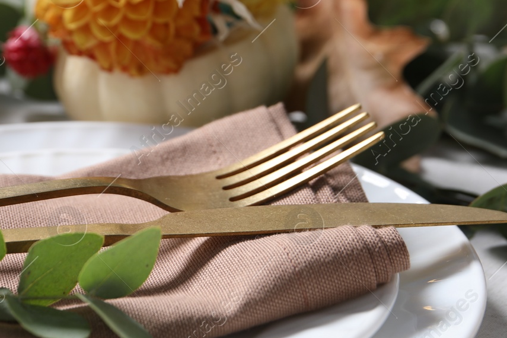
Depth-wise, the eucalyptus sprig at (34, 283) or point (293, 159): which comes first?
The eucalyptus sprig at (34, 283)

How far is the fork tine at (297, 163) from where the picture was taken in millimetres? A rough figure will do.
Approx. 391 millimetres

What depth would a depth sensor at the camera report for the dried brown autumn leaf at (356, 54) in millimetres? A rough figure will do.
Approx. 482 millimetres

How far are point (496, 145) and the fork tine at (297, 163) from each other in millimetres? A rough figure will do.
Approx. 107 millimetres

